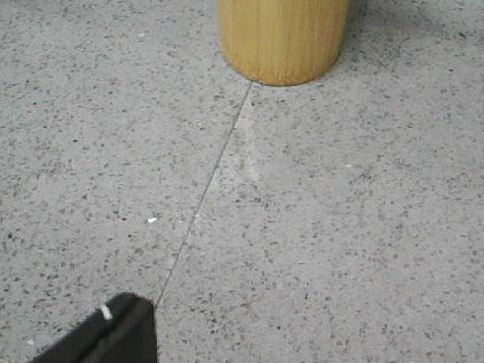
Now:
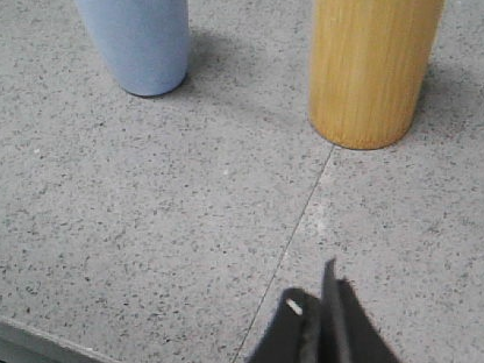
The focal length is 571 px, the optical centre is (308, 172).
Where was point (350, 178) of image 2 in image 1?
[271, 121]
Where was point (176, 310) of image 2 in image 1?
[67, 292]
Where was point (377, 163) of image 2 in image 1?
[302, 101]
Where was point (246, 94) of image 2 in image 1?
[145, 23]
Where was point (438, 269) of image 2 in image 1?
[370, 221]
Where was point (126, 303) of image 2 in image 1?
[6, 288]
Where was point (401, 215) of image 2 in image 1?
[330, 161]
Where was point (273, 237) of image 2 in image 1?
[182, 198]
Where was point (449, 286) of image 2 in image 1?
[383, 240]
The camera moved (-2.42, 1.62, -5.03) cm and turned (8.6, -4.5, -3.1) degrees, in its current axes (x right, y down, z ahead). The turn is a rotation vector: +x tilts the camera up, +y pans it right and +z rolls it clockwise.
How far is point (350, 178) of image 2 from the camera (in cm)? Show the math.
Match in image 1: (271, 121)
Lens distortion: small
Without the rotation = (271, 121) rotated by (-8.6, 4.5, 3.1) degrees = (316, 206)
Shift in x = 316 - 350 = -34 px
Pixels from centre = 316 - 308 = 8 px
Depth = (focal length × move right - pixels from centre × move ahead) / shift = (571 × (-2.42) - 8 × (-5.03)) / (-34) = (-1381.82 - (-40.24)) / (-34) = -1341.58 / (-34) = 39.5 cm
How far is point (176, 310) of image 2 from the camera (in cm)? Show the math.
Match in image 1: (67, 292)
Lens distortion: small
Without the rotation = (67, 292) rotated by (-8.6, 4.5, 3.1) degrees = (101, 367)
Shift in x = 101 - 176 = -75 px
Pixels from centre = 101 - 308 = -207 px
Depth = (focal length × move right - pixels from centre × move ahead) / shift = (571 × (-2.42) - (-207) × (-5.03)) / (-75) = (-1381.82 - 1041.21) / (-75) = -2423.03 / (-75) = 32.3 cm
